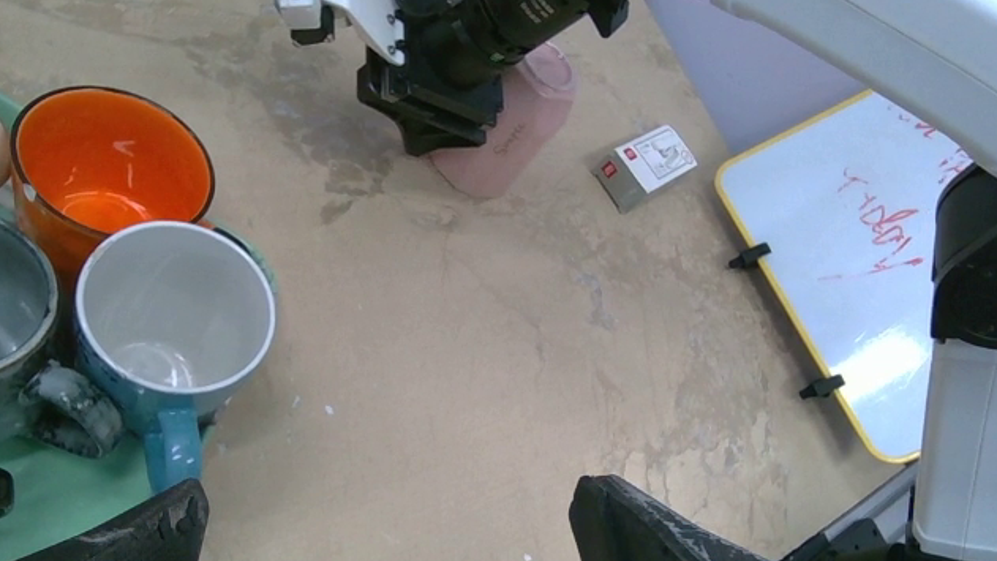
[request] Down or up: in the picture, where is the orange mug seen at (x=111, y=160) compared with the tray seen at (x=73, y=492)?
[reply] Up.
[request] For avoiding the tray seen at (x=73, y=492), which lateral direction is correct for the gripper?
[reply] Right.
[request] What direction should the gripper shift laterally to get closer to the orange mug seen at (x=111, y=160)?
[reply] Left.
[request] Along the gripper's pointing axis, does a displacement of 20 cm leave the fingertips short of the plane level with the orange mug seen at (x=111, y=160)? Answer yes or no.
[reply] Yes.
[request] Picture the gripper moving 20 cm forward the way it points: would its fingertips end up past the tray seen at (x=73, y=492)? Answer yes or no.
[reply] Yes.
